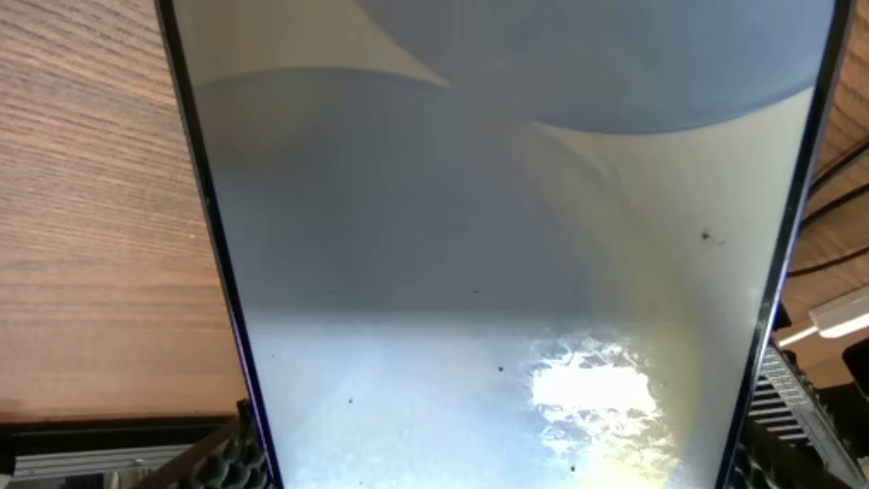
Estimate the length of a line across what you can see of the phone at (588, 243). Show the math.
Actual size ≈ 7.5 cm
Edges: (214, 243), (792, 243)
Apparent size = 792 − 214 = 578 px
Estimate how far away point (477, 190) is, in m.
0.069
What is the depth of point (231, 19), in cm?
6.2
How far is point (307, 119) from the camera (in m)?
0.066
